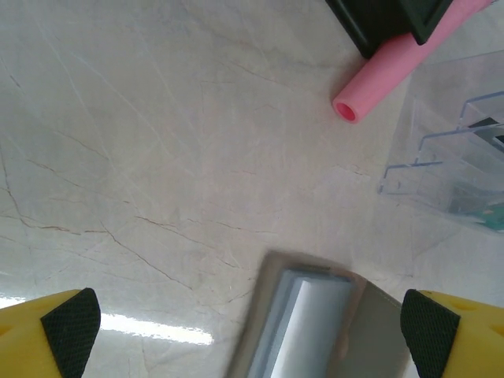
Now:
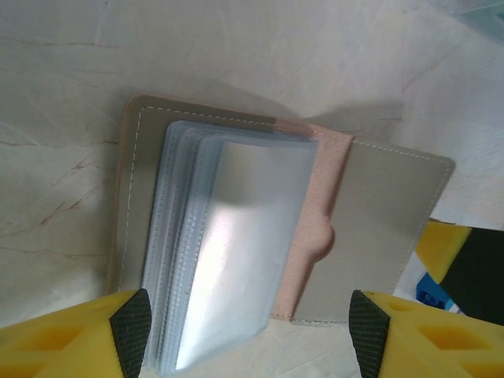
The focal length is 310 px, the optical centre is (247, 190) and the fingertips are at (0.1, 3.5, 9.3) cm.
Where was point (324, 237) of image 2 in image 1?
[345, 349]
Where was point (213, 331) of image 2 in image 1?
out of view
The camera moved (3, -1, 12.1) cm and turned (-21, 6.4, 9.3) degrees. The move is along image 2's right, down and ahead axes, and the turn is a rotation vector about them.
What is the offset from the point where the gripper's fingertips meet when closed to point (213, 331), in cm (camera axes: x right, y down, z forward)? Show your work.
Match in image 1: out of view, so can't triangulate
Depth by eye ≈ 12.2 cm
Right of the camera = (x − centre x) × depth / focal length = (213 − 247) × 12.2 / 310 = -1.3 cm
Down from the camera = (y − centre y) × depth / focal length = (331 − 190) × 12.2 / 310 = 5.5 cm
From the fingertips = (right, down, depth) − fingertips = (-1.3, 5.5, 12.2) − (0.1, 3.5, 9.3) = (-1.4, 2.0, 2.9) cm
Between the fingers? no
